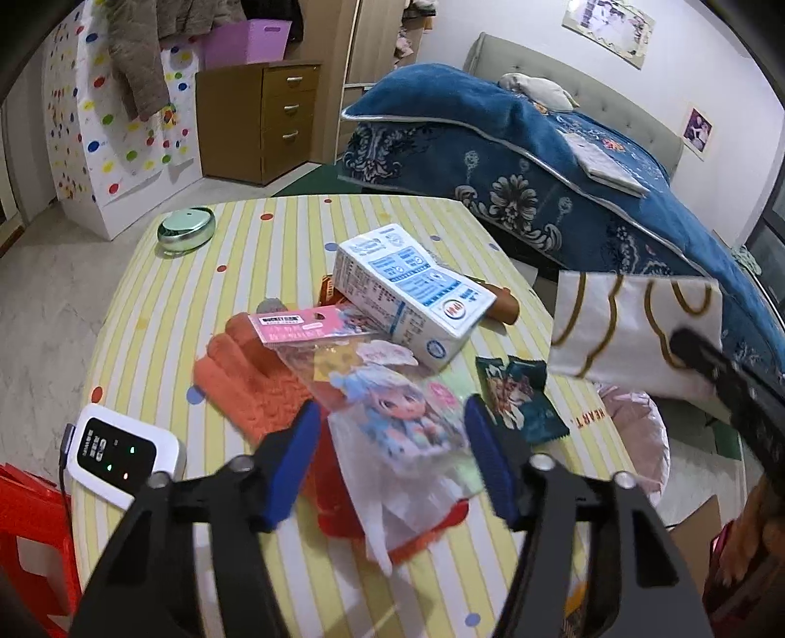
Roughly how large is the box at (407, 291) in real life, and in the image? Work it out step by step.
Real size ≈ 10.2 cm
Edge pixels: (341, 244), (468, 336)
Apparent size = √((468 - 341)² + (336 - 244)²) = 157 px
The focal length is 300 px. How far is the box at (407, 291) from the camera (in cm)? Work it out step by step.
Depth = focal length × real size / apparent size = 300 × 10.2 / 157 = 19.5 cm
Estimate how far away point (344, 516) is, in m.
0.120
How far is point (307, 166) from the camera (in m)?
1.371
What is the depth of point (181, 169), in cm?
104.0
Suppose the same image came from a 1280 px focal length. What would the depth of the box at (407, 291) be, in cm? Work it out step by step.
Depth = focal length × real size / apparent size = 1280 × 10.2 / 157 = 83.2 cm
